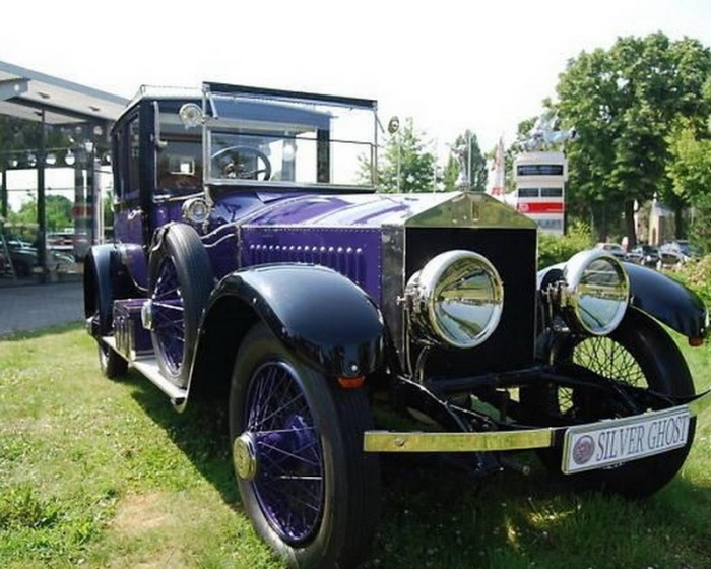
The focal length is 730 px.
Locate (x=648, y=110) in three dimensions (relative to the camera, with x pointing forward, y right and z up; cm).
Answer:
(3306, 1331, 791)

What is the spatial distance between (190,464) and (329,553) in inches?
61.9

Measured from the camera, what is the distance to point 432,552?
2.92 meters

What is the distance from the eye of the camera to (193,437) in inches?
170

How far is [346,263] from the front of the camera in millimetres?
3350

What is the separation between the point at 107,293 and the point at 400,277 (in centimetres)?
333

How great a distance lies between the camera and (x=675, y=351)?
141 inches

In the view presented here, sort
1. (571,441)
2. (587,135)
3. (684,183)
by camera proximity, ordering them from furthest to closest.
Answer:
(587,135), (684,183), (571,441)

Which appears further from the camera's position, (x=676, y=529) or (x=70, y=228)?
(x=70, y=228)

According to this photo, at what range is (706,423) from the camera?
15.3 feet

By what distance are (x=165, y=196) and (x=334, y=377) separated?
9.40ft

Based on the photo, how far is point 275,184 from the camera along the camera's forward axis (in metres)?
4.67

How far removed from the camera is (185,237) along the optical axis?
4113 millimetres

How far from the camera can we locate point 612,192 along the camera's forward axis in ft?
110

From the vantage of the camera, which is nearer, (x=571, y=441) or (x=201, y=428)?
(x=571, y=441)

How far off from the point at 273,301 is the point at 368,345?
43cm

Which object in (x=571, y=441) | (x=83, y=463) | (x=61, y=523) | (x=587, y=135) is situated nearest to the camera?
(x=571, y=441)

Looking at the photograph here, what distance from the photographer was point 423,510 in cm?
335

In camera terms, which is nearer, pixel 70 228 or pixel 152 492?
pixel 152 492

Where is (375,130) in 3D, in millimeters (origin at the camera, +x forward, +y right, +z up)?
(5059, 138, 1069)

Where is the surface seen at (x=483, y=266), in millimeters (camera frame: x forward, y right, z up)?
(2857, 504, 70)

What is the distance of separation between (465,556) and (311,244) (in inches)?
62.6

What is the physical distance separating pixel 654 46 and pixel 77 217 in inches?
1159
